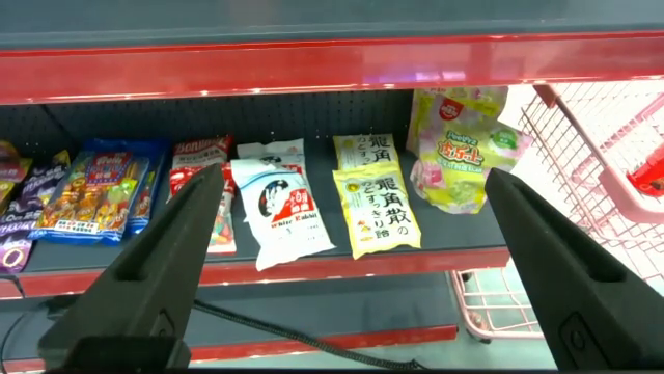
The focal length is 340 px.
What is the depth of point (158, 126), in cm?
67.7
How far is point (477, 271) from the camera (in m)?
1.01
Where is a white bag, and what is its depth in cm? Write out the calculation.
Location: (280, 203)
Edges: (268, 163), (295, 259)
Size in the image = sqrt((295 - 268)^2 + (259 - 163)^2) = 100 px
Actual size ≈ 17.6 cm
Distance from the camera = focal length * actual size / size in the image = 340 * 17.6 / 100 = 59.8 cm
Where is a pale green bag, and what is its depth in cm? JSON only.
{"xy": [455, 151], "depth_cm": 55.6}
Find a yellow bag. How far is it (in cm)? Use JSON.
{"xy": [379, 197], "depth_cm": 62.3}
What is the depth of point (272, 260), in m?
0.54
